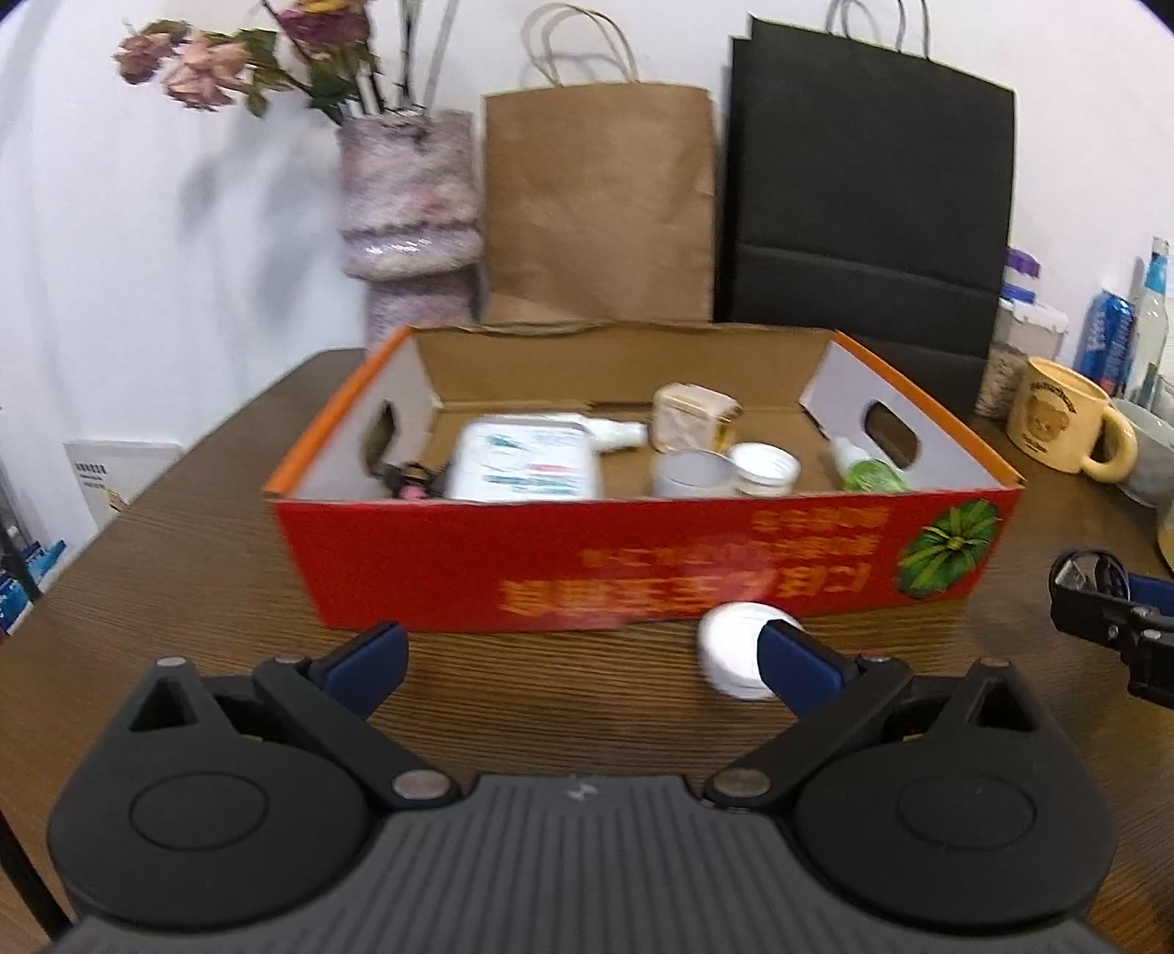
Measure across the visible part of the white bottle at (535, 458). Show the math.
Physical size ≈ 6.5 cm
Endpoints: (451, 458), (599, 458)
Size in pixels = 599 - 451 = 148 px
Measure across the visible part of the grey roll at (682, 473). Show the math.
Physical size ≈ 4.5 cm
Endpoints: (652, 475), (734, 472)
Size in pixels = √((734 - 652)² + (475 - 472)²) = 82 px
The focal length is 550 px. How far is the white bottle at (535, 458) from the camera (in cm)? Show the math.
Distance from the camera = focal length · physical size / size in pixels = 550 · 6.5 / 148 = 24.2 cm
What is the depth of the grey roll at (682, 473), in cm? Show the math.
Distance from the camera = focal length · physical size / size in pixels = 550 · 4.5 / 82 = 30.2 cm
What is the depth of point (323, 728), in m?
0.069
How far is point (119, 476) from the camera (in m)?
0.747
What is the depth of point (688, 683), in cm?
20.2
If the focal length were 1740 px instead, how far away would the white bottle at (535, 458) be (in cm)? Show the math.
Distance from the camera = focal length · physical size / size in pixels = 1740 · 6.5 / 148 = 76.4 cm
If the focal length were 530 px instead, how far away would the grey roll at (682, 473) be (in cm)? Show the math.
Distance from the camera = focal length · physical size / size in pixels = 530 · 4.5 / 82 = 29.1 cm
